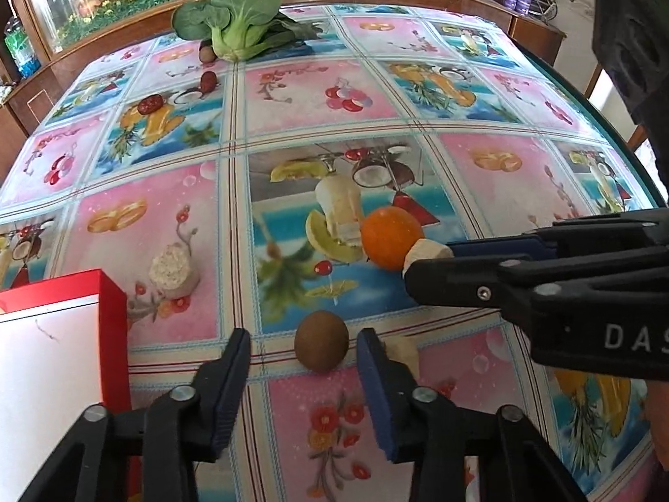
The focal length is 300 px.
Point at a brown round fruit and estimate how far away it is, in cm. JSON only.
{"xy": [323, 335], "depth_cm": 12.2}
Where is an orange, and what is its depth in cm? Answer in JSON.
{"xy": [391, 231], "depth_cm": 13.6}
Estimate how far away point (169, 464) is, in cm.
5.1
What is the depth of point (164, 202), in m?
0.186
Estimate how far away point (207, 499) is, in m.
0.101
